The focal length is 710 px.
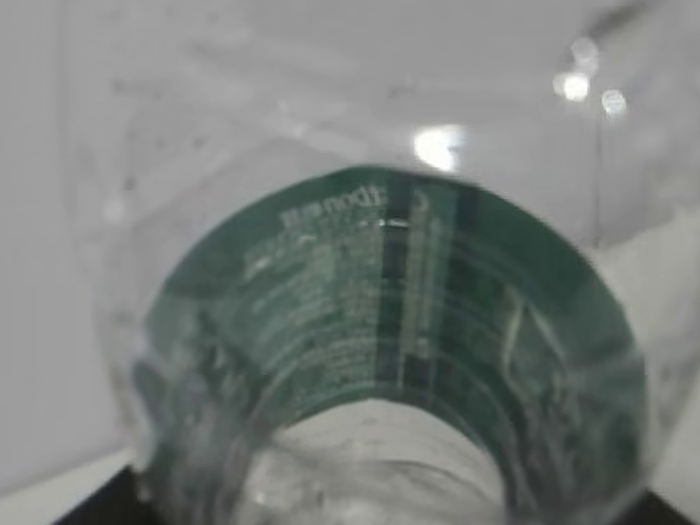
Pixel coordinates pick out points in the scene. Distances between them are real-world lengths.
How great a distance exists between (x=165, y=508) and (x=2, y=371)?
29.1cm

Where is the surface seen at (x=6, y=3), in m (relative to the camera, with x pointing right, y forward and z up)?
(-0.136, 0.284, 0.103)

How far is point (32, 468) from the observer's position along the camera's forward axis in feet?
1.190

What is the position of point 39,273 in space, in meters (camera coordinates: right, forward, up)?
(-0.141, 0.330, -0.005)

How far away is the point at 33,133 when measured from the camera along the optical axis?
307mm

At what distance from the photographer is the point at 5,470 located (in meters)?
0.356

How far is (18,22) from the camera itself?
288 millimetres

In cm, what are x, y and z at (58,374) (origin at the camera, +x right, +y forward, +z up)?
(-14.1, 35.3, -5.4)

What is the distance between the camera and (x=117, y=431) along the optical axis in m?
0.379

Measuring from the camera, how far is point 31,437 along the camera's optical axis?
14.10 inches

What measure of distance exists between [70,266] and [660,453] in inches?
10.85

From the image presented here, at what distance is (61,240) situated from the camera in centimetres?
32.9

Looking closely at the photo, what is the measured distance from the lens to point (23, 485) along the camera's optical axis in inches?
14.25

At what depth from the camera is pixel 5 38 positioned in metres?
0.288
